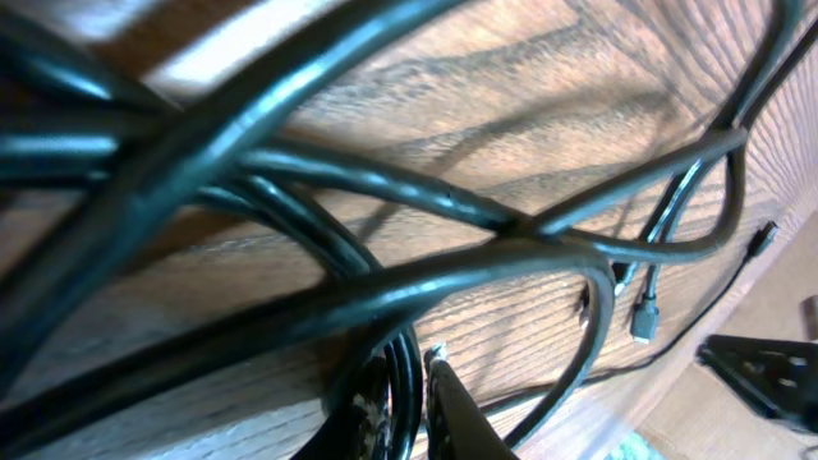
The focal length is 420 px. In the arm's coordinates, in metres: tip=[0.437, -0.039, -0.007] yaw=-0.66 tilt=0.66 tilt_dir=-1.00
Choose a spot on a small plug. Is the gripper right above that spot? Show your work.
Small plug: pixel (646, 312)
Where the gripper would land: (406, 377)
Gap right in the picture ≈ 0.172 m
Gap up in the picture ≈ -0.097 m, after correcting for the viewing angle (in raw pixels, the point is above the landing spot)
Picture right, in the arm's axes = (cos(yaw), sin(yaw)) = (cos(-0.66), sin(-0.66)) = (0.790, -0.613)
Picture up, in the arm's axes = (-sin(yaw), cos(yaw)) = (0.613, 0.790)
Move = gap right × picture right + gap up × picture up = 0.172 × (0.790, -0.613) + (-0.097) × (0.613, 0.790) = (0.076, -0.182) m
Goal = tip + move = (0.437, -0.039) + (0.076, -0.182) = (0.513, -0.221) m
Distance to move = √(0.076² + (-0.182)²) = 0.197 m
Lined up (within 0.02 m)? 0.197 ≥ 0.02, so no
